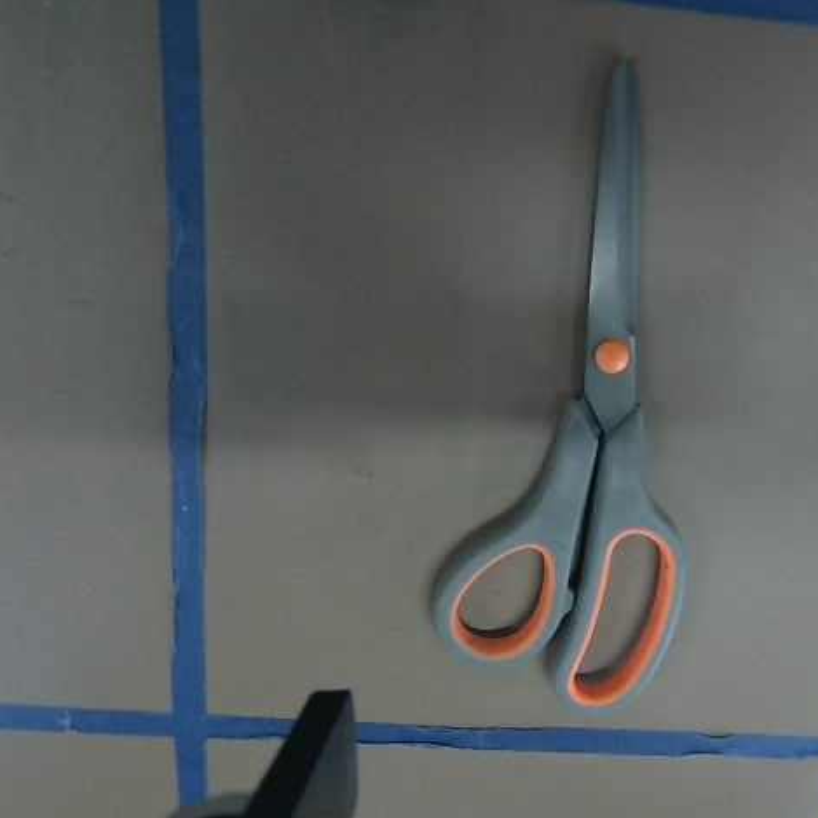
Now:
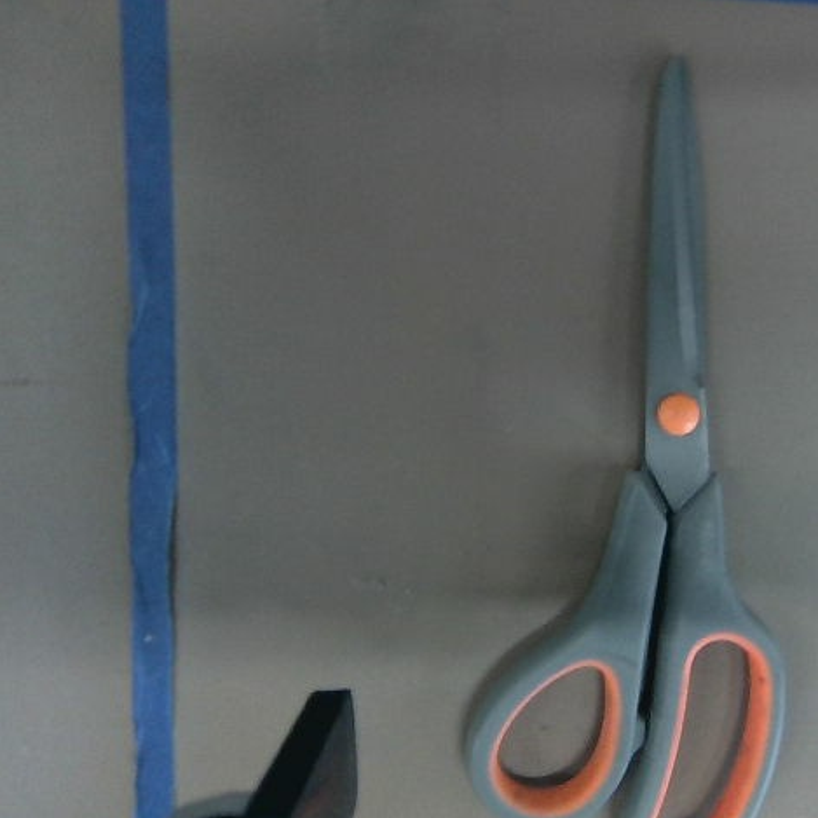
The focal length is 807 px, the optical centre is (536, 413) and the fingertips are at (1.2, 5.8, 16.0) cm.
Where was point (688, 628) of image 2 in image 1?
[610, 524]
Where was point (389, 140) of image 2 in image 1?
[382, 116]
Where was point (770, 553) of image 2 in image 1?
[681, 468]
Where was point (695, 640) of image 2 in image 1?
[615, 534]
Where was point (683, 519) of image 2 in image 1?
[612, 440]
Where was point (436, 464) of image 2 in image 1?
[415, 385]
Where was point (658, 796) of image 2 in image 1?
[580, 650]
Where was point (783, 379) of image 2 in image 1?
[700, 332]
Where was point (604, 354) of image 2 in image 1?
[554, 305]
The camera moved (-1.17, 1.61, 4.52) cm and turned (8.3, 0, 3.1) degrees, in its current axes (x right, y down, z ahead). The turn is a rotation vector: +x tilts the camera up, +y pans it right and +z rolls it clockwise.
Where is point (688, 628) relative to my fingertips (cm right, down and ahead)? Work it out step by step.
Match in image 1: (610, 524)
Lens distortion: small
With the camera's turn undone = (610, 524) rotated by (-8.3, 0, -3.1) degrees = (622, 642)
Shift in x = 622 - 688 = -66 px
Pixels from centre = 622 - 536 = 86 px
Depth = (focal length × move right - pixels from centre × move ahead) / shift = (807 × (-1.17) - 86 × 4.52) / (-66) = (-944.19 - 388.72) / (-66) = -1332.91 / (-66) = 20.2 cm
Right of the camera = (x - centre x) × depth / focal length = (688 - 536) × 20.2 / 807 = 3.8 cm
Down from the camera = (y - centre y) × depth / focal length = (628 - 413) × 20.2 / 807 = 5.4 cm
Offset = (right, down, depth) - fingertips = (3.8, 5.4, 20.2) - (1.2, 5.8, 16.0) = (2.6, -0.4, 4.2) cm
Is that point where the fingertips would close? no
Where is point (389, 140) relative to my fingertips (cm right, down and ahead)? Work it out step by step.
Match in image 1: (382, 116)
Lens distortion: small
With the camera's turn undone = (382, 116) rotated by (-8.3, 0, -3.1) degrees = (376, 251)
Shift in y = 251 - 140 = 111 px
Pixels from centre = 251 - 413 = -162 px
Depth = (focal length × move down - pixels from centre × move ahead) / shift = (807 × 1.61 - (-162) × 4.52) / 111 = (1299.27 - (-732.24)) / 111 = 2031.51 / 111 = 18.3 cm
Right of the camera = (x - centre x) × depth / focal length = (389 - 536) × 18.3 / 807 = -3.3 cm
Down from the camera = (y - centre y) × depth / focal length = (140 - 413) × 18.3 / 807 = -6.2 cm
Offset = (right, down, depth) - fingertips = (-3.3, -6.2, 18.3) - (1.2, 5.8, 16.0) = (-4.5, -12.0, 2.3) cm
Is that point where the fingertips would close? no
